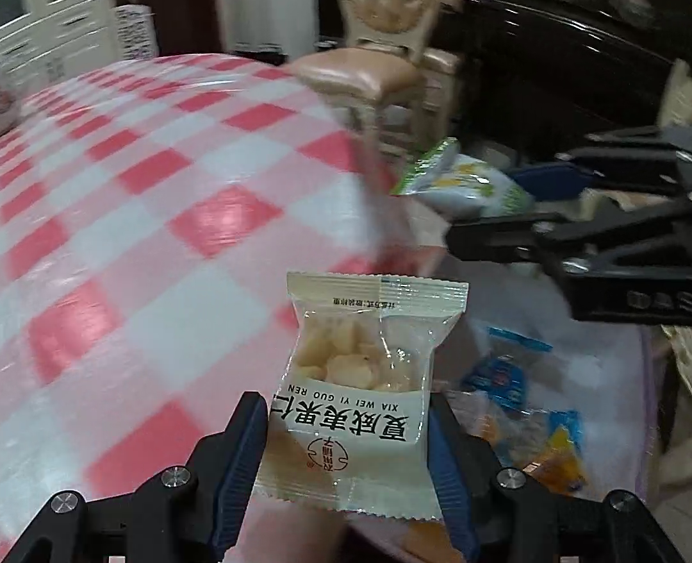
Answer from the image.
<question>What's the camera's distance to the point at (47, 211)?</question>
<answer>262mm</answer>
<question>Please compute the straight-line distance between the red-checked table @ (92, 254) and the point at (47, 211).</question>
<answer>111mm</answer>
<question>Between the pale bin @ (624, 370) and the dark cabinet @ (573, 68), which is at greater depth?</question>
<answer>The dark cabinet</answer>
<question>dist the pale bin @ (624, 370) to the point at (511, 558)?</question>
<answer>405mm</answer>
